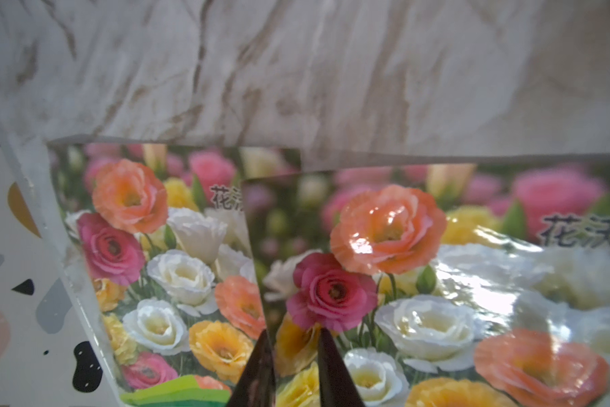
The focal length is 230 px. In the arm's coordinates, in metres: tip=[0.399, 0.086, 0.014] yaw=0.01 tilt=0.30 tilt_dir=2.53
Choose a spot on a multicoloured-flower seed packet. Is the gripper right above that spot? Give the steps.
Multicoloured-flower seed packet: at (459, 270)
Going straight down, the gripper lands at: (298, 341)
Offset right in the image ≈ 0.051 m
Offset up in the image ≈ 0.039 m
Image right, in the arm's axes = (cos(yaw), sin(yaw)) = (cos(0.01), sin(0.01)) = (1.000, 0.010)
Image up, in the arm's axes = (-sin(yaw), cos(yaw)) = (-0.010, 1.000)
Move = offset right · image right + offset up · image up = 0.051 · (1.000, 0.010) + 0.039 · (-0.010, 1.000) = (0.051, 0.040) m
Goal = tip + move = (0.399, 0.086) + (0.051, 0.040) = (0.450, 0.126) m
Distance to move = √(0.051² + 0.040²) = 0.065 m
Lined up (within 0.02 m)? 0.065 ≥ 0.02, so no
